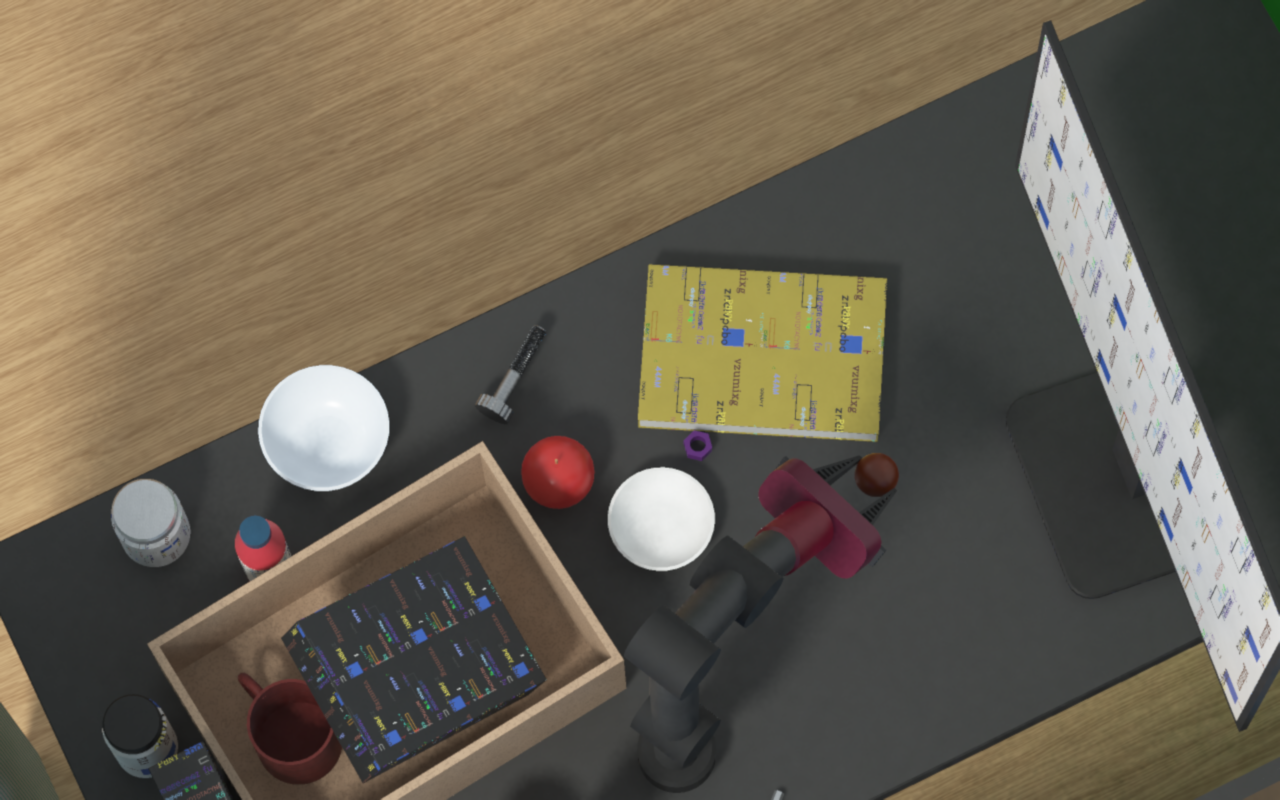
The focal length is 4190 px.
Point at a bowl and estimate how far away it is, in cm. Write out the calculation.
Location: (323, 428)
Opposite edges: (259, 428), (388, 428)
Size in the image = 388 - 259 = 129 px
Physical size ≈ 12.9 cm
Depth = focal length · physical size / size in the image = 4190 · 12.9 / 129 = 419.0 cm
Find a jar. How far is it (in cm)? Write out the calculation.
Location: (138, 734)
Opposite edges: (116, 699), (157, 763)
Size in the image = √((157 - 116)² + (763 - 699)²) = 76 px
Physical size ≈ 7.6 cm
Depth = focal length · physical size / size in the image = 4190 · 7.6 / 76 = 419.0 cm
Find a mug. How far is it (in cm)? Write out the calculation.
Location: (290, 731)
Opposite edges: (264, 688), (316, 780)
Size in the image = √((316 - 264)² + (780 - 688)²) = 106 px
Physical size ≈ 10.4 cm
Depth = focal length · physical size / size in the image = 4190 · 10.4 / 106 = 411.1 cm
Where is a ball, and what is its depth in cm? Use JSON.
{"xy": [876, 474], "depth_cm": 402.1}
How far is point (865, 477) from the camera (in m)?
4.025
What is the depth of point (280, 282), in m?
5.174
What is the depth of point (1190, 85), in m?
4.325
